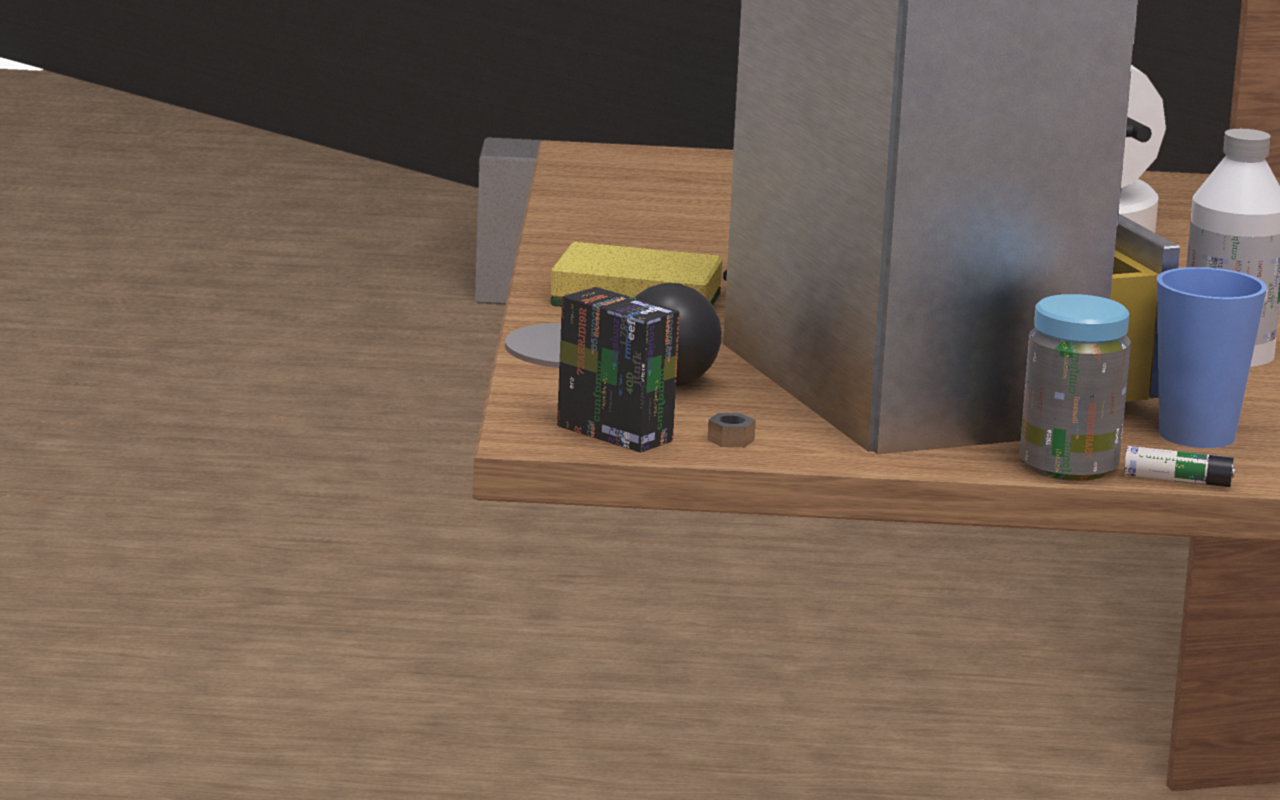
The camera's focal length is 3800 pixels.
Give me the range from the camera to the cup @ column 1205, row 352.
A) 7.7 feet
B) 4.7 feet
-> A)
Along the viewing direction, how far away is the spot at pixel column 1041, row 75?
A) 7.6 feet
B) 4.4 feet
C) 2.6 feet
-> A)
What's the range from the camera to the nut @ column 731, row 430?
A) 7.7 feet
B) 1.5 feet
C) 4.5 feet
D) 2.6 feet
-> A)
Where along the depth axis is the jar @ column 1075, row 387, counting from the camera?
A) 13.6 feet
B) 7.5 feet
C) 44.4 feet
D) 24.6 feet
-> B)
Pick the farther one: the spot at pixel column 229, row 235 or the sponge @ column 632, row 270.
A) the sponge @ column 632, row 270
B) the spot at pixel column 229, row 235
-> B)
